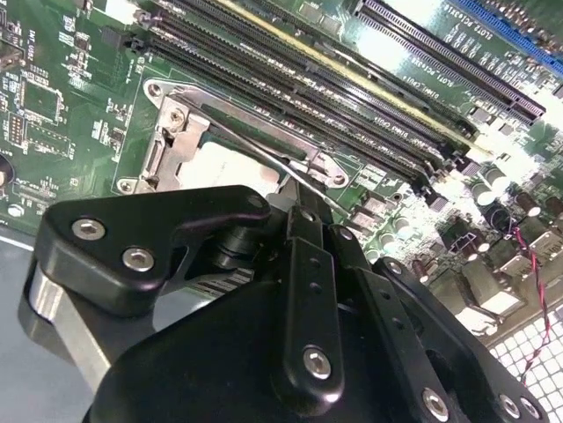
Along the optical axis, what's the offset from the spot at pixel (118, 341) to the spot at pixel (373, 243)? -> Approximately 13.6cm
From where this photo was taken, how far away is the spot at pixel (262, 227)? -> Approximately 11.1cm
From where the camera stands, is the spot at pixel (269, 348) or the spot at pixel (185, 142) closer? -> The spot at pixel (269, 348)
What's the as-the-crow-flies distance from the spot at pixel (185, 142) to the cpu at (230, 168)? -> Approximately 2.4cm
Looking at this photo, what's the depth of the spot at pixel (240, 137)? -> Approximately 15.9cm
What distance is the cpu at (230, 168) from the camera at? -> Approximately 16.6cm
